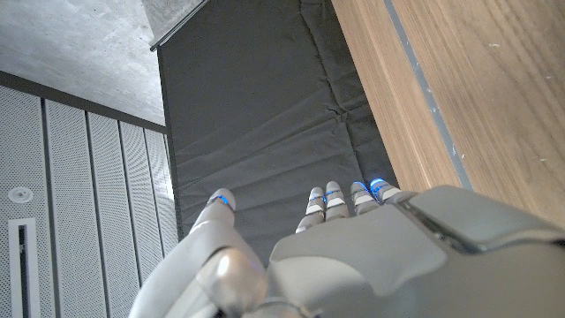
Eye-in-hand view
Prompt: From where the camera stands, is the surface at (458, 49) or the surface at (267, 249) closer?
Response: The surface at (458, 49).

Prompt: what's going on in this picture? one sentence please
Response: a grey robot hand with small blue lights on its fingers is in front of a wrinkled black cloth, with a wood-grain surface on the right and perforated grey panels on the left.

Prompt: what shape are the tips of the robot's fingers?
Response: they're rounded.

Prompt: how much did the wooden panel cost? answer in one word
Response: unknown

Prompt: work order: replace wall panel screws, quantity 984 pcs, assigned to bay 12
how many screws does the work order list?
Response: it lists 984 pcs.

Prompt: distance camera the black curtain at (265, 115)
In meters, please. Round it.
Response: 0.74 metres.

